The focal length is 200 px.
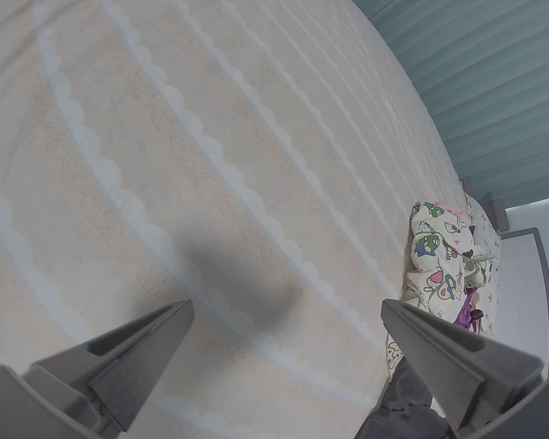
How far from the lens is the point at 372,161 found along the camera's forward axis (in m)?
0.303

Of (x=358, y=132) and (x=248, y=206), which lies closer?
(x=248, y=206)

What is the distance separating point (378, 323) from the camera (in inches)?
9.49

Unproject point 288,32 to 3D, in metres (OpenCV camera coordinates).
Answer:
(0.020, -0.299, 0.252)

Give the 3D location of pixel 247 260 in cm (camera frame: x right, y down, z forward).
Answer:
(-2.2, 3.2, 15.9)

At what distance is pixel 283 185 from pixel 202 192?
0.078 meters

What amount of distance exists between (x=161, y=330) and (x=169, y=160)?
0.114 m

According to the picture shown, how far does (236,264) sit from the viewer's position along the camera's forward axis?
154 mm

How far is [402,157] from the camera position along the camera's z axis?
39.1cm

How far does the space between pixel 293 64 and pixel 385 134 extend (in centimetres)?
23.9

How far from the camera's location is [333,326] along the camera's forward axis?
0.647ft

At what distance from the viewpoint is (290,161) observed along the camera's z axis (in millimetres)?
203

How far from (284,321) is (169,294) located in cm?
9.6

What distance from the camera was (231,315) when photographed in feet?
0.473

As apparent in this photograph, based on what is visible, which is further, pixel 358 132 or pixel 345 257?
pixel 358 132

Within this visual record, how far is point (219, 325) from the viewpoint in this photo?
138 millimetres

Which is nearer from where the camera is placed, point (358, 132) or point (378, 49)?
point (358, 132)

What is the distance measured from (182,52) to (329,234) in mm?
239

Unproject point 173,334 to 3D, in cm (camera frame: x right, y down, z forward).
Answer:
(-4.6, 5.3, 8.2)

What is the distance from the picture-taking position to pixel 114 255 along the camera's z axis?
0.109m

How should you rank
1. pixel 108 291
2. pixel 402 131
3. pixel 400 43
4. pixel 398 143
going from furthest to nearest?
1. pixel 400 43
2. pixel 402 131
3. pixel 398 143
4. pixel 108 291

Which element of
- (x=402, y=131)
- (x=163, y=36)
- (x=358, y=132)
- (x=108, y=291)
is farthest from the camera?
(x=402, y=131)

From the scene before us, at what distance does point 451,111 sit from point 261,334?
1617 mm
